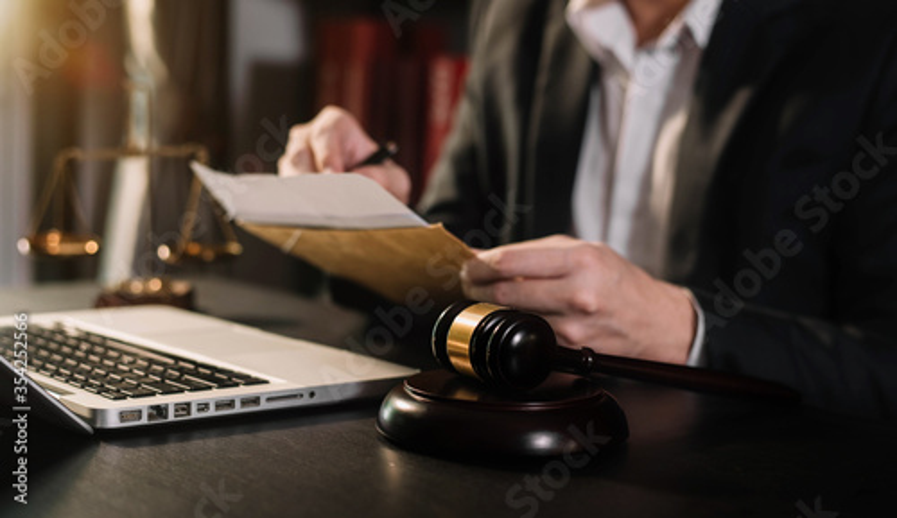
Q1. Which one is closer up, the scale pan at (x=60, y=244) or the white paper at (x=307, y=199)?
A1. The white paper is nearer.

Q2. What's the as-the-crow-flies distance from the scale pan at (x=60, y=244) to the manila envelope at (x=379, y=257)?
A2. Around 46.5cm, point to point.

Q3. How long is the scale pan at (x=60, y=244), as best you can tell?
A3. About 7.8cm, I think.

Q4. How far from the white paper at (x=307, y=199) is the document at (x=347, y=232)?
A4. It comes to 4.0cm.

